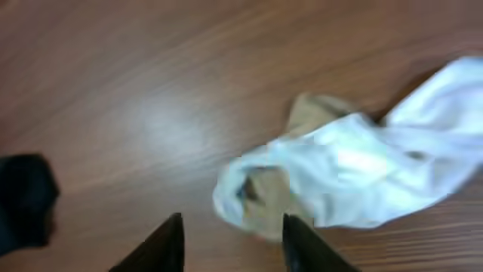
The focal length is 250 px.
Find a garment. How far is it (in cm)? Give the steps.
Position in the image: (29, 191)
Opposite edges: (29, 155), (29, 246)
Size in pixels = 246 - 155 = 91 px
Actual size ≈ 15.1 cm
Distance = focal length × actual size / size in pixels = 250 × 15.1 / 91 = 41.5 cm
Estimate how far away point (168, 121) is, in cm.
33.1
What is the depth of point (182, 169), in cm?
32.3
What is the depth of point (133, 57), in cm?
35.4
